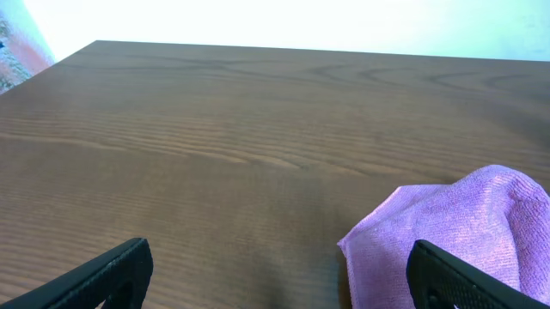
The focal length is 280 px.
How far forward until the jaws are level with the cloth at (479, 215)? 8.2 cm
Lateral shift needed to align the end effector with the cloth at (479, 215)? Right 14.0 cm
